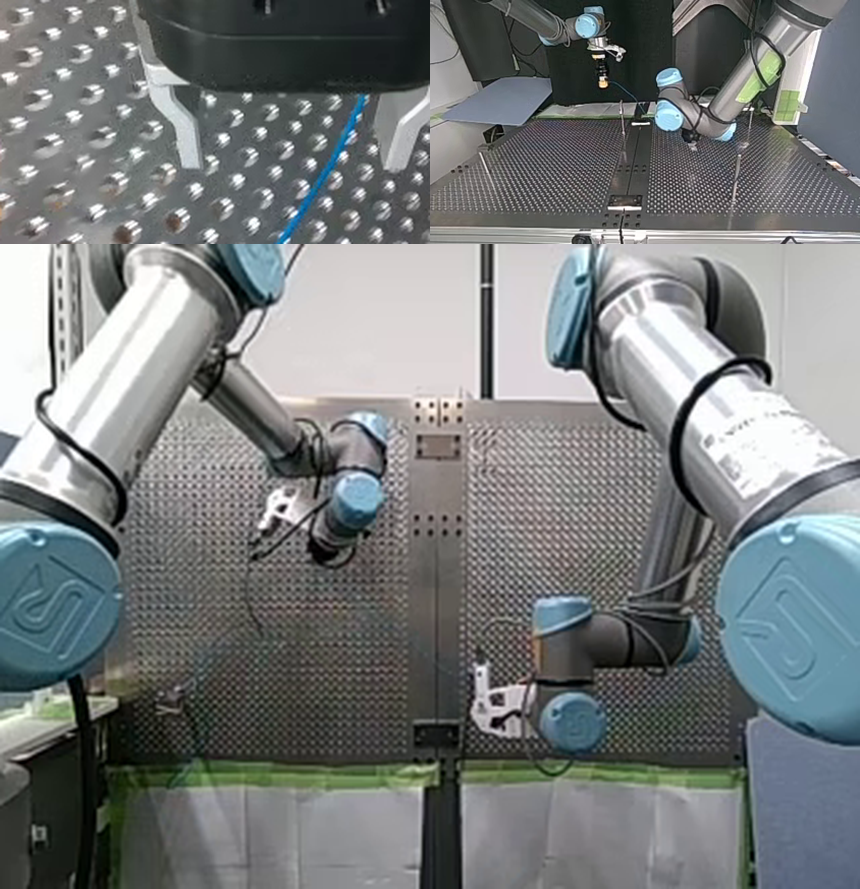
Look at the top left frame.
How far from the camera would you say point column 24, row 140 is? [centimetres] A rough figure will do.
~20 cm

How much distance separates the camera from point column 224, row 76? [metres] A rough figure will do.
~0.09 m

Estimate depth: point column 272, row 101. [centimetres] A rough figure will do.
~25 cm

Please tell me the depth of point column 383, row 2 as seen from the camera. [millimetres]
~76 mm

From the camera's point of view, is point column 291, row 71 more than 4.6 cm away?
Yes

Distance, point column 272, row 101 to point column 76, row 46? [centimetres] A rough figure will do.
~9 cm

